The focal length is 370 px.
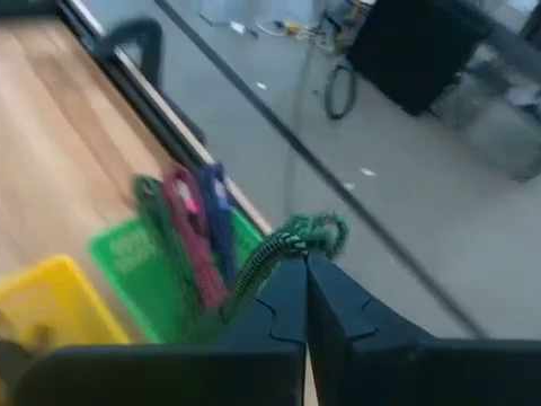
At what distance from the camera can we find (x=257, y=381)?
3.5 cm

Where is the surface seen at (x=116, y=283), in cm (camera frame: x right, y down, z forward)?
(-10.4, 5.5, 24.6)

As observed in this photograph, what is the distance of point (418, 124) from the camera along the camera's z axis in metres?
2.205

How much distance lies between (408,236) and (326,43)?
1.498m

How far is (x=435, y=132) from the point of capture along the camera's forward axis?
87.21 inches

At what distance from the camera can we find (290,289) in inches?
3.11

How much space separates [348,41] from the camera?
2390 millimetres

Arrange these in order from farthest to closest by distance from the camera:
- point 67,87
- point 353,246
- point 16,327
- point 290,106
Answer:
point 290,106
point 353,246
point 67,87
point 16,327

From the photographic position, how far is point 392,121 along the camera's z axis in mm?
2138

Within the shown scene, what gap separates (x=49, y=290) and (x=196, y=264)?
102 mm

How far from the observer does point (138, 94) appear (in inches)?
16.35

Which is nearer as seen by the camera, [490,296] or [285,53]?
[490,296]

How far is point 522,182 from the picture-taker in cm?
217.8

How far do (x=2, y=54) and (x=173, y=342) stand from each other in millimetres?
374

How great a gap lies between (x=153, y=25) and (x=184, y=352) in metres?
0.506

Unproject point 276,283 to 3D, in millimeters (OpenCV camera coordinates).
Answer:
(1, 18, 82)

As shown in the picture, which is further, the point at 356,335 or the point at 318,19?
the point at 318,19

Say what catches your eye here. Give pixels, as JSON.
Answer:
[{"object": "green braided cable", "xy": [271, 258]}]
